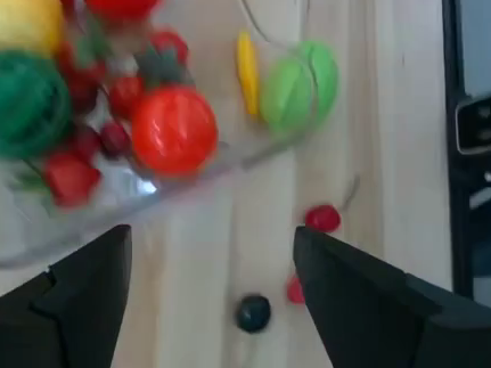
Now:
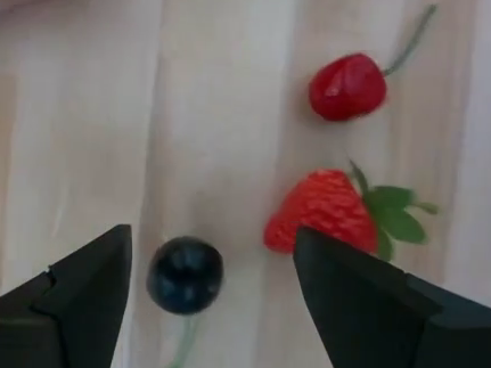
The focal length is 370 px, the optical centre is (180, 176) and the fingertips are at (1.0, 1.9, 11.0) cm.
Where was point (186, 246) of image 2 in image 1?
[253, 298]
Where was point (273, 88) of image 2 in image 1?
[286, 221]
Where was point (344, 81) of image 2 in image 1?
[319, 218]
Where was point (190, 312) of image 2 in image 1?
[254, 333]
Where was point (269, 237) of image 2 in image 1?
[290, 296]
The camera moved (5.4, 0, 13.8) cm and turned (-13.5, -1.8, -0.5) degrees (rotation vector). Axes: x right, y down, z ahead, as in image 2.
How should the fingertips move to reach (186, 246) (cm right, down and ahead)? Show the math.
Same point in image 1: (253, 298)
Lens distortion: small
With the camera's turn undone = (253, 298) rotated by (13.5, 1.8, 0.5) degrees = (261, 208)
Disparity in x = 261 - 186 = 75 px
Pixels from centre = 261 - 180 = 81 px
Depth = (focal length * move right - pixels from centre * move ahead) / disparity = (370 * 5.4 - 81 * 13.8) / 75 = (1998 - 1117.8) / 75 = 880.2 / 75 = 11.7 cm
Right of the camera = (x - centre x) * depth / focal length = (186 - 180) * 11.7 / 370 = 0.2 cm
Down from the camera = (y - centre y) * depth / focal length = (246 - 176) * 11.7 / 370 = 2.2 cm
From the fingertips = (right, down, depth) - fingertips = (0.2, 2.2, 11.7) - (1.0, 1.9, 11.0) = (-0.8, 0.3, 0.7) cm
If I closed now, would that point be between the fingertips? maybe
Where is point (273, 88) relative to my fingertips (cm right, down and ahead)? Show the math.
Same point in image 1: (286, 221)
Lens distortion: small
With the camera's turn undone = (286, 221) rotated by (13.5, 1.8, 0.5) degrees = (299, 134)
Disparity in y = 134 - 88 = 46 px
Pixels from centre = 134 - 176 = -42 px
Depth = (focal length * move down - pixels from centre * move ahead) / disparity = (370 * 0 - (-42) * 13.8) / 46 = (0 - (-579.6)) / 46 = 579.6 / 46 = 12.6 cm
Right of the camera = (x - centre x) * depth / focal length = (273 - 180) * 12.6 / 370 = 3.2 cm
Down from the camera = (y - centre y) * depth / focal length = (88 - 176) * 12.6 / 370 = -3.0 cm
From the fingertips = (right, down, depth) - fingertips = (3.2, -3.0, 12.6) - (1.0, 1.9, 11.0) = (2.2, -4.9, 1.6) cm
If I closed now, would that point be between the fingertips? no
